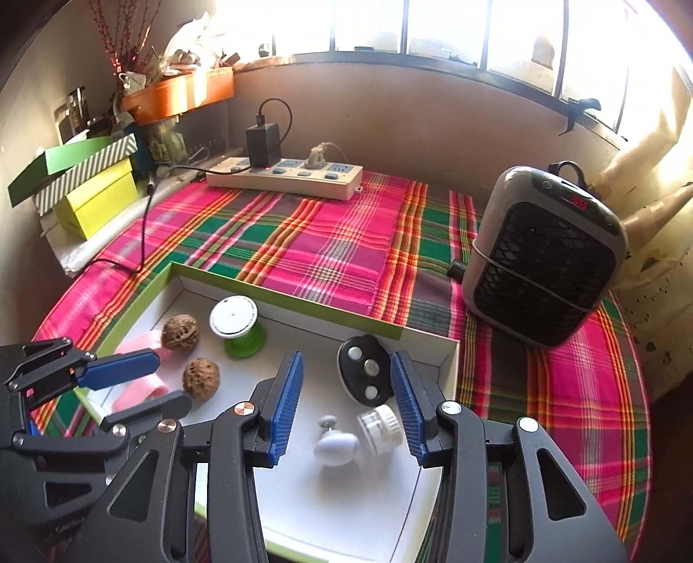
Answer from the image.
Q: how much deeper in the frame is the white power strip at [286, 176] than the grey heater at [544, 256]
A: 20.3 cm
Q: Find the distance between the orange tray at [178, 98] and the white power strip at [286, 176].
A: 29.6 cm
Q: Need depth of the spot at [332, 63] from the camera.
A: 36.1 cm
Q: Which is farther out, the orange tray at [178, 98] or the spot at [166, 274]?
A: the orange tray at [178, 98]
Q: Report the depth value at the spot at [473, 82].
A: 29.6 cm
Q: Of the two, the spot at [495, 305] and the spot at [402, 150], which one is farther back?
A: the spot at [402, 150]
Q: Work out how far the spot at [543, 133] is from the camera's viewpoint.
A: 28.9 cm
